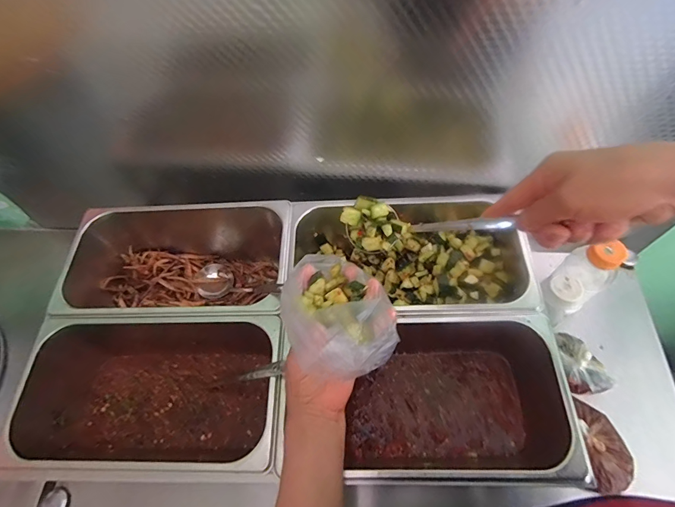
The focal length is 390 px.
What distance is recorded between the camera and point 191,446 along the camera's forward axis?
0.531 metres

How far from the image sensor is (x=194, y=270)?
66.4 centimetres

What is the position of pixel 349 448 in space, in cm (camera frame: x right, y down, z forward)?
(1.5, 24.6, 49.9)

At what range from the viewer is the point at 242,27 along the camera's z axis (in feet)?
1.964

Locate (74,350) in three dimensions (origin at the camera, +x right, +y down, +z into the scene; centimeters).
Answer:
(-36.8, 13.6, 54.2)

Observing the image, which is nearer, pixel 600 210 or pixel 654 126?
pixel 600 210

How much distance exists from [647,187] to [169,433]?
0.595 m

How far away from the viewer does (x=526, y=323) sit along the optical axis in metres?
0.467

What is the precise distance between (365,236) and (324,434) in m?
0.214

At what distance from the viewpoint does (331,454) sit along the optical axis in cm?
38.4

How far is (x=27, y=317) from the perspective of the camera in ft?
2.334

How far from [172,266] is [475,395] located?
1.669 ft

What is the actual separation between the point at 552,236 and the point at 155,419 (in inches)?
21.34

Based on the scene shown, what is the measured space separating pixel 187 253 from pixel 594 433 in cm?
65.6

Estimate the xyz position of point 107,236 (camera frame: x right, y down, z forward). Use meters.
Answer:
(-0.385, -0.028, 0.643)

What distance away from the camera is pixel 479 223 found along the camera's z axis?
38.3 centimetres

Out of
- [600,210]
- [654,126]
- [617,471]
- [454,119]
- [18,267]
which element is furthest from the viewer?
[18,267]

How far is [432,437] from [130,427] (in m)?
0.407

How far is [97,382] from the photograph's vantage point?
564mm

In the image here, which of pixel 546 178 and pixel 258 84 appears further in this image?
pixel 258 84

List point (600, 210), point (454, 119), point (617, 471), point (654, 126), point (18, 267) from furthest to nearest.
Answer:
1. point (18, 267)
2. point (454, 119)
3. point (617, 471)
4. point (654, 126)
5. point (600, 210)

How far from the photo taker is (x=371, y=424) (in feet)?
1.685
